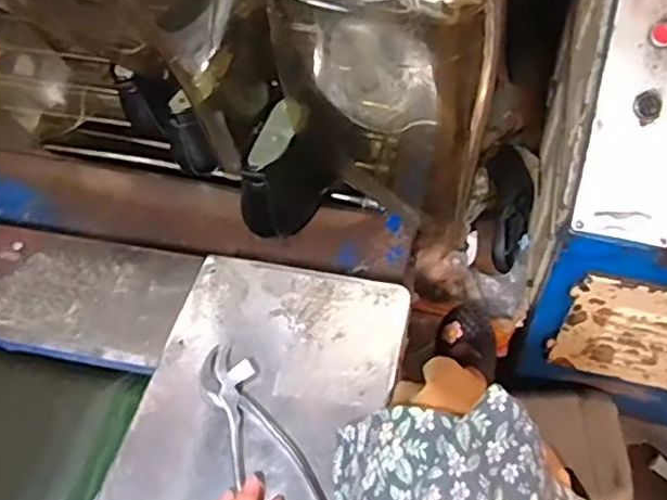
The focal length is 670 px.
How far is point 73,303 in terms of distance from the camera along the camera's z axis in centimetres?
71.5

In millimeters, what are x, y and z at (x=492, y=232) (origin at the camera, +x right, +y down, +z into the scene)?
(287, -31, 1177)

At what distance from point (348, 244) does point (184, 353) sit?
243mm

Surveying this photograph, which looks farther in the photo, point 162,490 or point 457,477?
point 162,490

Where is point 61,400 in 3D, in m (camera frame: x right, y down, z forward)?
(-0.259, 0.143, 0.678)

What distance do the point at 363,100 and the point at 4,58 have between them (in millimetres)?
837

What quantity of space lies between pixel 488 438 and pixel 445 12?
13.10 inches

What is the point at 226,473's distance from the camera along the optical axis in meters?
0.617

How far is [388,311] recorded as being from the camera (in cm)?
67.4

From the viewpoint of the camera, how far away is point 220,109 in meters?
0.759

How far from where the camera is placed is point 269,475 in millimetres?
599

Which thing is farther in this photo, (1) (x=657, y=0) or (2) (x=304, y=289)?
(1) (x=657, y=0)

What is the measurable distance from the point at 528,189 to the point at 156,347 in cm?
77.8

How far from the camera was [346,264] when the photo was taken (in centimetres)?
79.9

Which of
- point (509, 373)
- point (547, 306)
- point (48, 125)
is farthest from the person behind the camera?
point (509, 373)

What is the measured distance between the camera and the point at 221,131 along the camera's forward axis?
78.9cm

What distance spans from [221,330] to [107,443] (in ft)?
0.480

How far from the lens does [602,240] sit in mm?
853

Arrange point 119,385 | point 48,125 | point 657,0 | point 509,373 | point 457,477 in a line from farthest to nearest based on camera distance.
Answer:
point 509,373 > point 48,125 > point 657,0 > point 119,385 > point 457,477

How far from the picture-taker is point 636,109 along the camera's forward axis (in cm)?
82.4

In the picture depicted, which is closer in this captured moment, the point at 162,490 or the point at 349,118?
the point at 162,490

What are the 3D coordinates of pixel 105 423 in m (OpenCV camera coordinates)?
(-0.216, 0.164, 0.672)

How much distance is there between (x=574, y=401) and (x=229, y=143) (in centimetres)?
78.7
